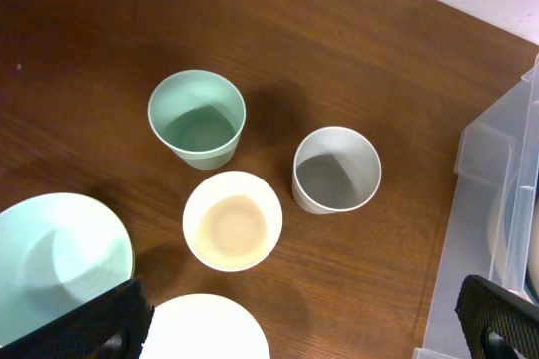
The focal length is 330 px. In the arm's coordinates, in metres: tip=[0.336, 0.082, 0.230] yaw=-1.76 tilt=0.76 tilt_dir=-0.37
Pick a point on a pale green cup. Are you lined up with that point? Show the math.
Pale green cup: at (197, 111)
Going straight down, the gripper lands at: (263, 280)
Error right in the picture ≈ -0.076 m
Error up in the picture ≈ 0.164 m
Picture right, in the arm's axes = (cos(yaw), sin(yaw)) = (cos(-1.76), sin(-1.76)) = (-0.188, -0.982)
Picture up, in the arm's axes = (-sin(yaw), cos(yaw)) = (0.982, -0.188)
Move = error right × picture right + error up × picture up = -0.076 × (-0.188, -0.982) + 0.164 × (0.982, -0.188) = (0.175, 0.044) m
Target = tip + move = (0.336, 0.082) + (0.175, 0.044) = (0.511, 0.126) m
Distance to move = √(0.175² + 0.044²) = 0.180 m
Lined up (within 0.02 m)? 0.180 ≥ 0.02, so no
